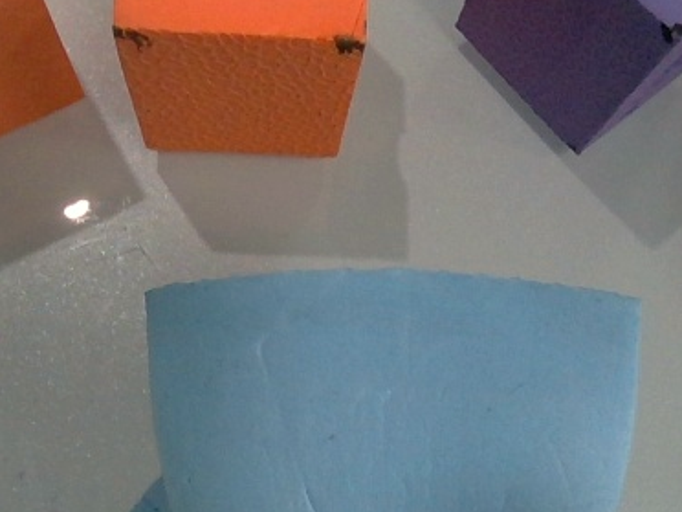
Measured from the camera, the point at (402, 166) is 9.4 inches away.
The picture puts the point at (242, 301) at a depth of 3.0 inches.
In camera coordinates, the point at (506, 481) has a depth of 3.0 inches.
